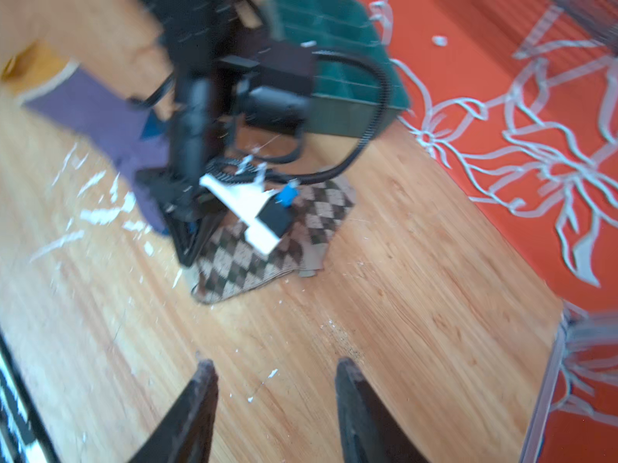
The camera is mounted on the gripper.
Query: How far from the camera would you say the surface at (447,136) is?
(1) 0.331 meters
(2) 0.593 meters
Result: 2
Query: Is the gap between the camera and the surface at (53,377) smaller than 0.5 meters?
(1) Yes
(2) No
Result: 1
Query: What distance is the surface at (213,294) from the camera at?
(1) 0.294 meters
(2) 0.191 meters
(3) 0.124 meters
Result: 1
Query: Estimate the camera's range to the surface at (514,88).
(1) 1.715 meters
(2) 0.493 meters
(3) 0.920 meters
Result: 2
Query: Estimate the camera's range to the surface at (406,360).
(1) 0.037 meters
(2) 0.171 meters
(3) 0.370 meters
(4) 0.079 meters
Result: 3
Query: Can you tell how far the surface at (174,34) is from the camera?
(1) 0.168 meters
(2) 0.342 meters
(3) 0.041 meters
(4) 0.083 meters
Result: 1
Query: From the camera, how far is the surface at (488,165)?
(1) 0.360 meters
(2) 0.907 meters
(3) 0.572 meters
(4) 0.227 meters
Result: 3
